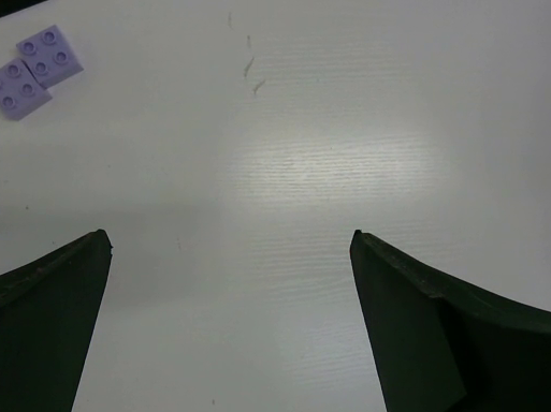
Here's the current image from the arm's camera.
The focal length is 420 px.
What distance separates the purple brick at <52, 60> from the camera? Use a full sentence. From where the picture was taken, the purple brick at <52, 60> is about 299 mm away.
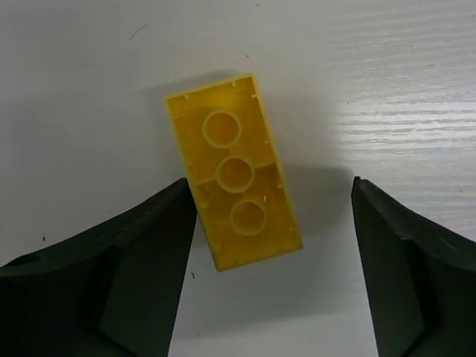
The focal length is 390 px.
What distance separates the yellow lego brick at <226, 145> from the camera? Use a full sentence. From where the picture was taken, the yellow lego brick at <226, 145> is about 125 mm away.
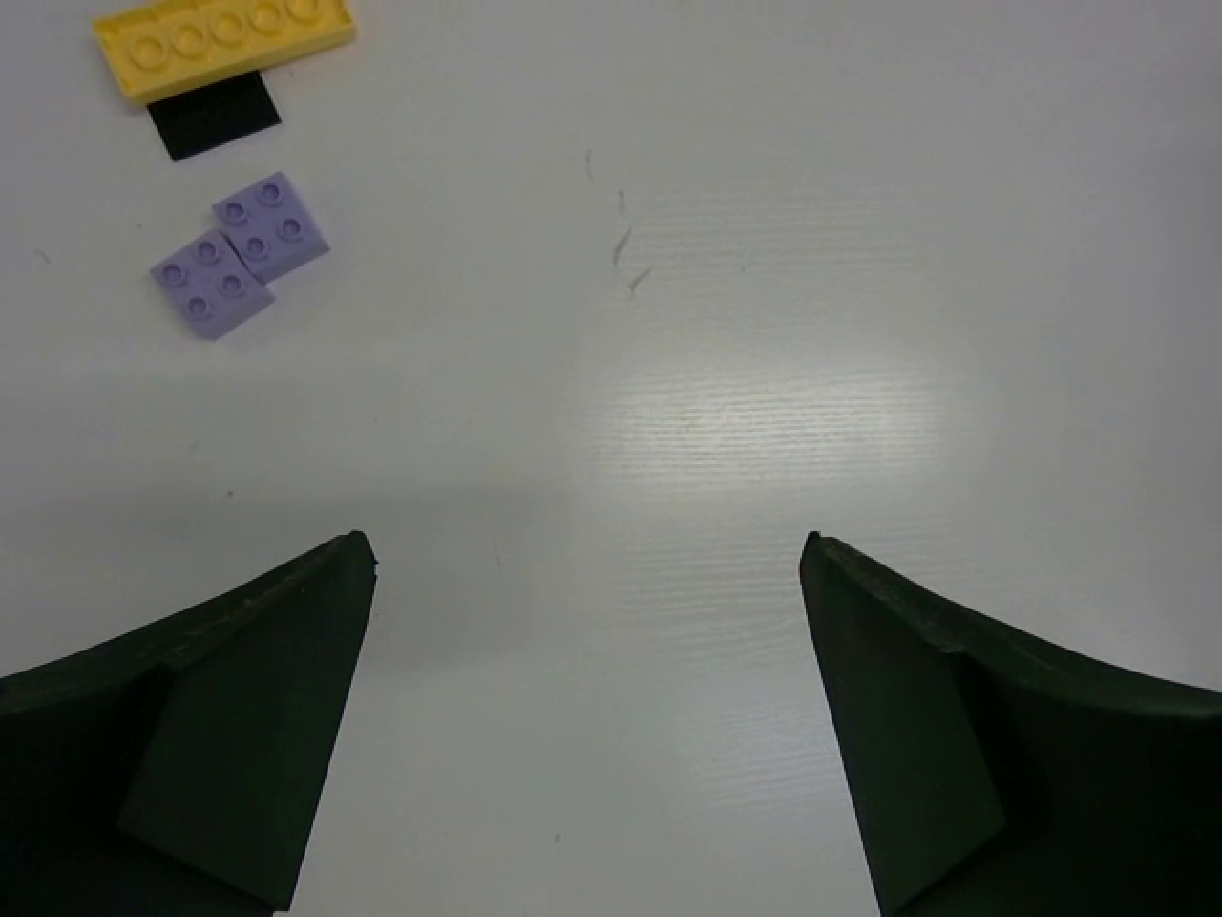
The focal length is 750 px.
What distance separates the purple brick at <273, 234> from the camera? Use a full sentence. From where the picture was taken, the purple brick at <273, 234> is about 301 mm away.
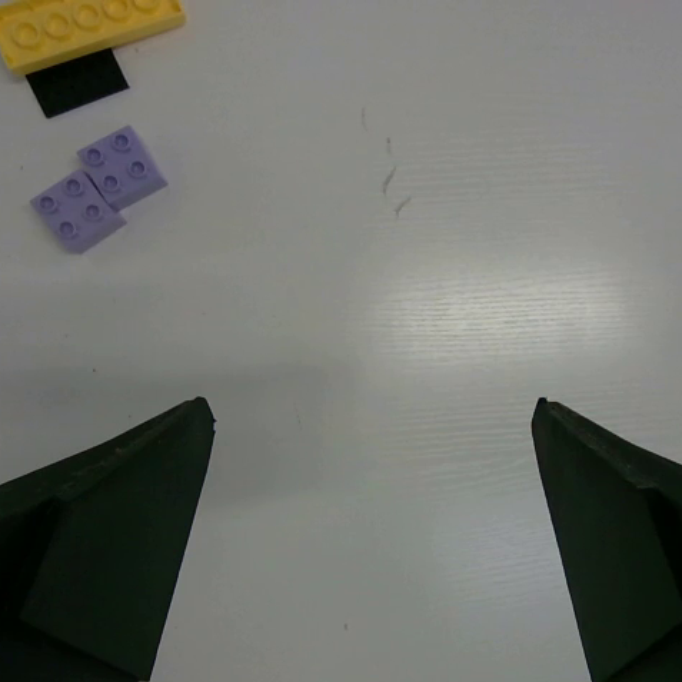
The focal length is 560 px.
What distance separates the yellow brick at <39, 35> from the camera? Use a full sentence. From where the picture was taken, the yellow brick at <39, 35> is about 290 mm away.
